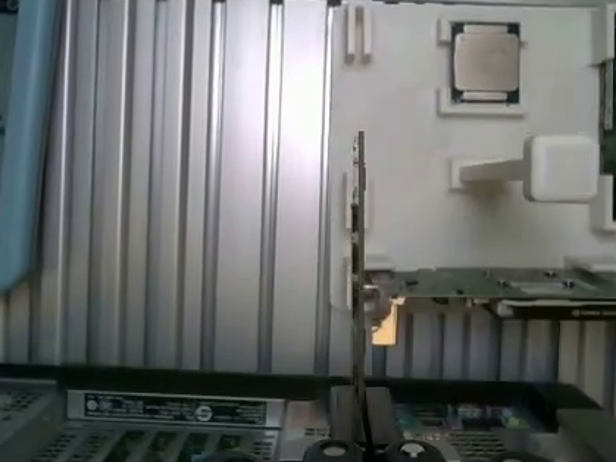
(1) Quick one: is the square silver processor chip seen at (487, 49) under 9 centimeters wide? Return a boolean.
Solution: true
(2) Depth reading at the square silver processor chip seen at (487, 49)?
Solution: 37.4 centimeters
